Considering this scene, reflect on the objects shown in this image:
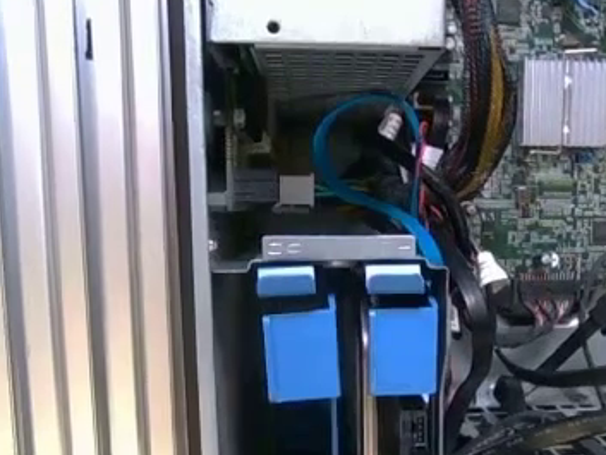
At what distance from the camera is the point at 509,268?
0.330 metres

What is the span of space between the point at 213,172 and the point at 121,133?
171 millimetres

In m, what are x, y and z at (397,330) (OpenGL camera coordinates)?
(0.028, -0.030, -0.195)

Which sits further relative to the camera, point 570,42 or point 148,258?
point 148,258

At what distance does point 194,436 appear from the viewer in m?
0.186

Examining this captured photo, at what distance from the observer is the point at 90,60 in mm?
354

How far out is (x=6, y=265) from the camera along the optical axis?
13.86 inches

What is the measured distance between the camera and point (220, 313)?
0.194m

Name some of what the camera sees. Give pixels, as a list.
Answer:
- blue wire (325, 165)

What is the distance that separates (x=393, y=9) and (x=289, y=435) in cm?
22.6

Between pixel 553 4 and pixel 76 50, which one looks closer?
pixel 553 4

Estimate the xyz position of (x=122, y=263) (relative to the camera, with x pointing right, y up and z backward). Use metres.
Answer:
(-0.089, -0.019, -0.353)

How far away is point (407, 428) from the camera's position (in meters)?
0.201

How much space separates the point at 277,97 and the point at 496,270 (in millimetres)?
101

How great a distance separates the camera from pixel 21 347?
35.2cm

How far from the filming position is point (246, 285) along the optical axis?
0.679 feet

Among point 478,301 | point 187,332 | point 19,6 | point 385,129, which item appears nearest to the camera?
point 187,332

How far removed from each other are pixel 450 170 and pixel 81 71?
19.1cm
